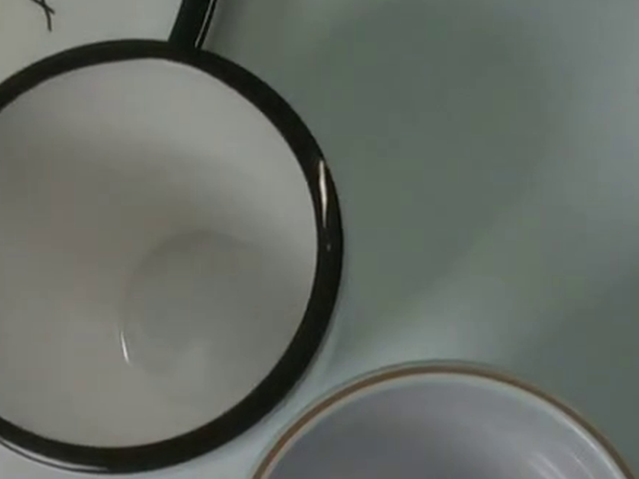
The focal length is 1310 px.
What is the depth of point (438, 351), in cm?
29.9
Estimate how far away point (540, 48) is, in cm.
31.1
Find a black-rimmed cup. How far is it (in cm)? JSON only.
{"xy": [127, 230], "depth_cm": 28.1}
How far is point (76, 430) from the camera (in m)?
0.233
